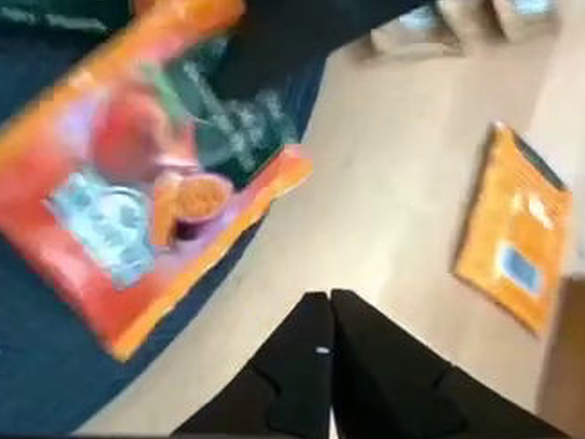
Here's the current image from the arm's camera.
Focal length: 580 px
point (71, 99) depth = 12.0cm
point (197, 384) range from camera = 16.3cm
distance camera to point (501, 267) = 24.6cm
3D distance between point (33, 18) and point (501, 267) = 19.7cm
